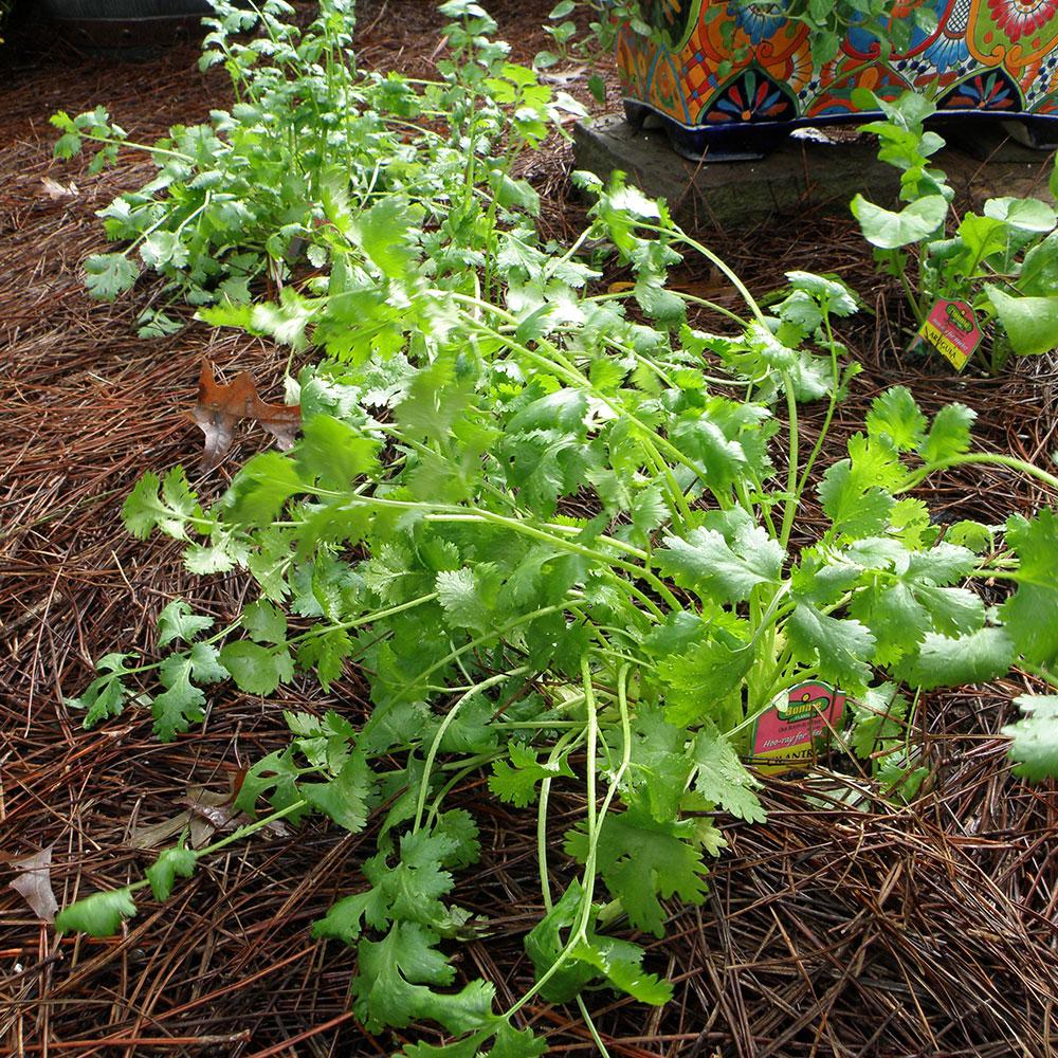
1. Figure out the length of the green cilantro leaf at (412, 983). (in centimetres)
7.4 cm.
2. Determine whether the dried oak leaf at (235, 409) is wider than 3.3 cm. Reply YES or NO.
YES
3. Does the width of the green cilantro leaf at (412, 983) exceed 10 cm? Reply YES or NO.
NO
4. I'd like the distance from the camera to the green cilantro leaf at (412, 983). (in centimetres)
Close to 77.1 cm.
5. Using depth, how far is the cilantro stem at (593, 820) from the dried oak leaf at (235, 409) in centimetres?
Straight line: 60.0 cm.
